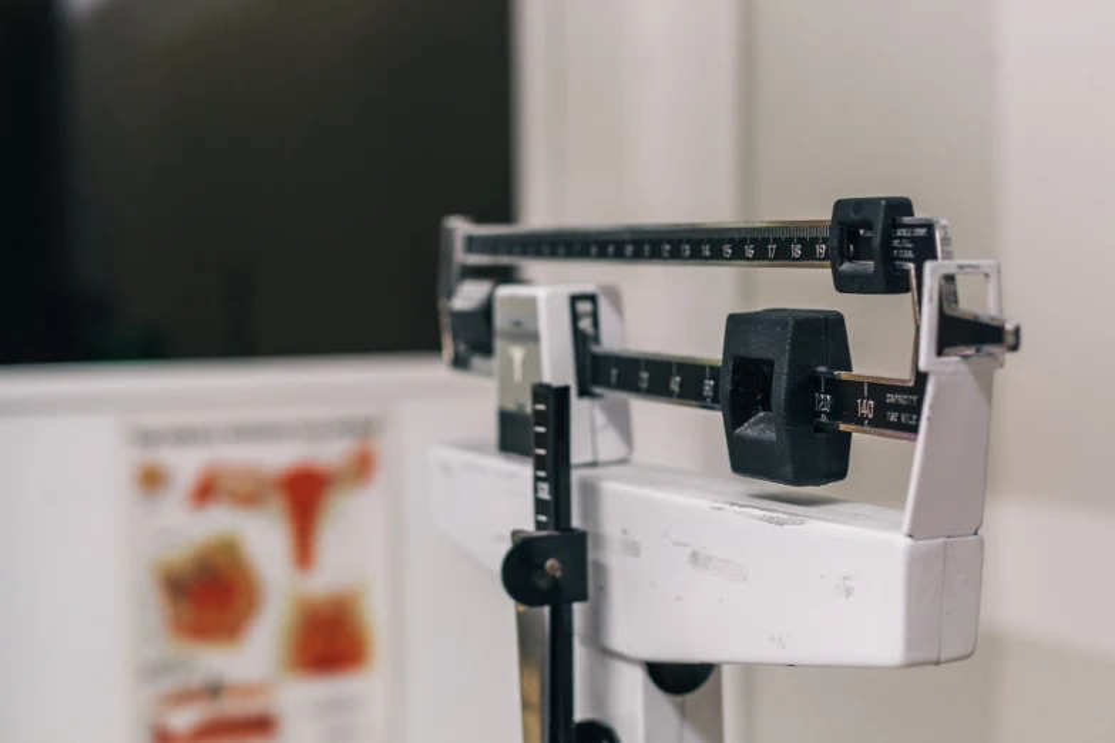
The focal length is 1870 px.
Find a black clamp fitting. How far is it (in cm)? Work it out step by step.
Location: (867, 245)
Edges: (866, 293), (869, 198)
Apparent span = sqrt((869 - 866)^2 + (293 - 198)^2) = 95 px
Physical span ≈ 4.8 cm
Depth = focal length * physical span / apparent span = 1870 * 4.8 / 95 = 94.5 cm
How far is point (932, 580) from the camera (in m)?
0.90
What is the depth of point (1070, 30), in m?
1.13
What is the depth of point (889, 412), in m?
0.92
